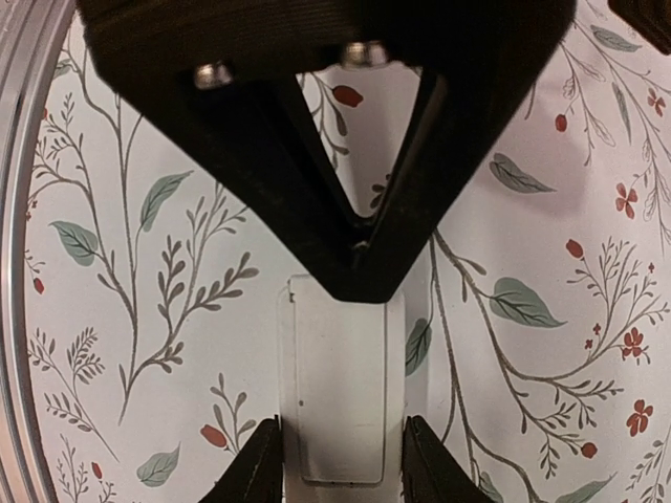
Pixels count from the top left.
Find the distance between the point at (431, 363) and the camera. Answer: Roughly 4.4 inches
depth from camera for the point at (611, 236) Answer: Roughly 4.4 inches
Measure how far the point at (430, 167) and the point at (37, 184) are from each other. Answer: Roughly 6.9 inches
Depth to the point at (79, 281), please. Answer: Roughly 4.8 inches
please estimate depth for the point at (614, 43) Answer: Roughly 4.6 inches
